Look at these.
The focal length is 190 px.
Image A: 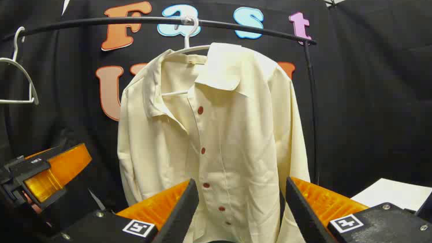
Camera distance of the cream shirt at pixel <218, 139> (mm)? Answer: 385
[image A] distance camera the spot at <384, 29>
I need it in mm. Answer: 764
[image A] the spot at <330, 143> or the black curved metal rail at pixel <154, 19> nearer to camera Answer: black curved metal rail at pixel <154, 19>
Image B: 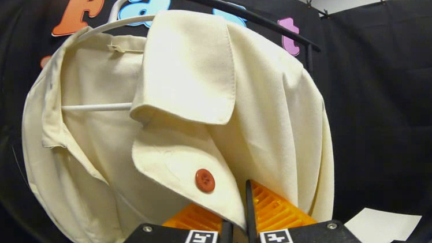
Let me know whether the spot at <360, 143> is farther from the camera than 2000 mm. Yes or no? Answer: no
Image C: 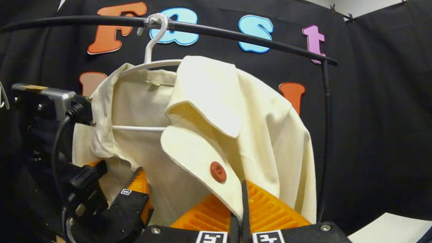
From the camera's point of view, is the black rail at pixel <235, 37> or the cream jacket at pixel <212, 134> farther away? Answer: black rail
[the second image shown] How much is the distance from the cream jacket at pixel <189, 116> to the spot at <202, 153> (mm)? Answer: 26
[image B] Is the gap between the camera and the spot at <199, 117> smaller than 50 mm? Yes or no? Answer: no
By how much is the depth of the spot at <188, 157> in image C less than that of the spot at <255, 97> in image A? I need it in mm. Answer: 205
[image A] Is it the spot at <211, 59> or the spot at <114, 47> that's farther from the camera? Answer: spot at <114, 47>
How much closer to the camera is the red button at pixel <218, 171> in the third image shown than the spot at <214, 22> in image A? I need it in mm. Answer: 278
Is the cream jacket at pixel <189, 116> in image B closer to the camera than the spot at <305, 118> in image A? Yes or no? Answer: yes
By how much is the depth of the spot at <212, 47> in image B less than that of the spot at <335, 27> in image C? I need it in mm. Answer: 891
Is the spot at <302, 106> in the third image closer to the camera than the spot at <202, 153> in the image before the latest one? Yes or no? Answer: no
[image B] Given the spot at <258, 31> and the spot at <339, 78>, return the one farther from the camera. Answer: spot at <339, 78>
